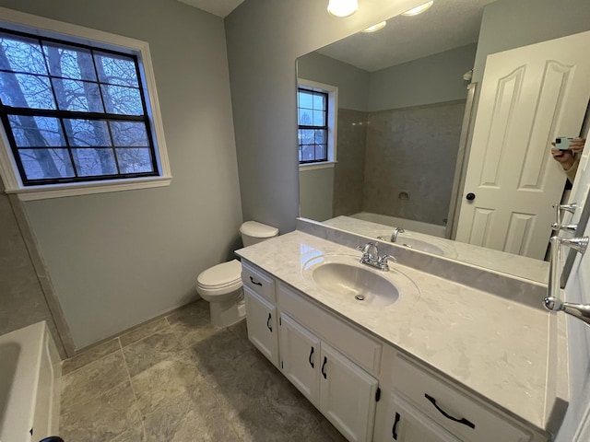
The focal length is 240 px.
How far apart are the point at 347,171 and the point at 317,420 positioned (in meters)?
1.42

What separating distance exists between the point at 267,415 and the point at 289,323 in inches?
22.7

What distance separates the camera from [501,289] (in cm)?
97

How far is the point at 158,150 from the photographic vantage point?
6.08 ft

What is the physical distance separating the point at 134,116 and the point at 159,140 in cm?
24

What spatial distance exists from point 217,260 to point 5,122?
1654 mm

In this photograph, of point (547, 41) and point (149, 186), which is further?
point (149, 186)

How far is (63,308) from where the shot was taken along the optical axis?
64.9 inches

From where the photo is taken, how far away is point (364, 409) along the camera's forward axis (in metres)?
0.96

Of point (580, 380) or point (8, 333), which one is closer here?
point (580, 380)

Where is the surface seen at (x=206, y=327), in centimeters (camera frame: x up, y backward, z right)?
(-88, -200, -74)

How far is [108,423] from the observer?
4.31ft

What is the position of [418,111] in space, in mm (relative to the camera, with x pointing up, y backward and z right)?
(514, -1131, 583)

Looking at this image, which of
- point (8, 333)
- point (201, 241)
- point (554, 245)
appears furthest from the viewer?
point (201, 241)

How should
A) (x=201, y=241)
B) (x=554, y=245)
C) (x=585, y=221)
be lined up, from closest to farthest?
(x=585, y=221) < (x=554, y=245) < (x=201, y=241)

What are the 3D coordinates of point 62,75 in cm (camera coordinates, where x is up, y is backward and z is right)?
(92, -153, -148)

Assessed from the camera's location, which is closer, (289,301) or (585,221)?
(585,221)

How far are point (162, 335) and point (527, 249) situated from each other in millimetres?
2341

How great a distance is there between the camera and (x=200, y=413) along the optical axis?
4.42ft

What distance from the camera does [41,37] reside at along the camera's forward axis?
143 centimetres

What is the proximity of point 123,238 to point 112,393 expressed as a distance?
3.30 feet

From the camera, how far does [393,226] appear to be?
1344 millimetres

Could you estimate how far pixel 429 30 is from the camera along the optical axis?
1.06m
